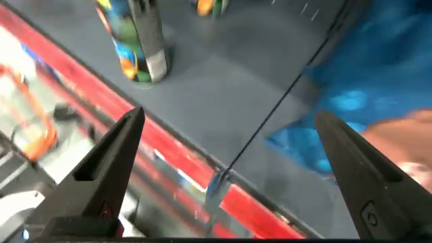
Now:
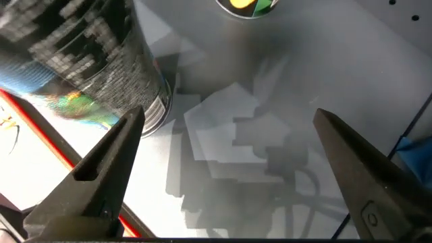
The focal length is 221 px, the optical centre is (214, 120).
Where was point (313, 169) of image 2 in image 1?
[257, 85]
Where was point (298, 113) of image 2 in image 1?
[245, 57]
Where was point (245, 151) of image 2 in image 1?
[212, 77]
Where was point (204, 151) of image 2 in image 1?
[186, 78]
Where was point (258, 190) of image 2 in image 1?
[222, 96]
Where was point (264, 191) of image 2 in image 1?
[226, 97]
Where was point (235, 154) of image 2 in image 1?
[206, 79]
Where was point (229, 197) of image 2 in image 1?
[204, 100]
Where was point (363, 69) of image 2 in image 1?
[286, 34]
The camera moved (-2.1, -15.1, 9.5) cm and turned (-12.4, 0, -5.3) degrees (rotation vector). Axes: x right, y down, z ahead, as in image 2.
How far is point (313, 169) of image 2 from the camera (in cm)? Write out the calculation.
Same point in image 1: (257, 85)
Lens distortion: small
With the camera's turn undone = (257, 85) rotated by (12.4, 0, 5.3) degrees = (265, 38)
Disparity in y = 38 − 169 = -131 px
Pixels from centre = 38 − 120 = -82 px
Depth = (focal length × move down − pixels from centre × move ahead) / disparity = (221 × (-15.1) − (-82) × 9.5) / (-131) = (-3337.1 − (-779)) / (-131) = -2558.1 / (-131) = 19.5 cm
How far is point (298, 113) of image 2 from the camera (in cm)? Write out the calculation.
Same point in image 1: (245, 57)
Lens distortion: small
With the camera's turn undone = (245, 57) rotated by (12.4, 0, 5.3) degrees = (256, 5)
Disparity in y = 5 − 113 = -108 px
Pixels from centre = 5 − 120 = -115 px
Depth = (focal length × move down − pixels from centre × move ahead) / disparity = (221 × (-15.1) − (-115) × 9.5) / (-108) = (-3337.1 − (-1092.5)) / (-108) = -2244.6 / (-108) = 20.8 cm
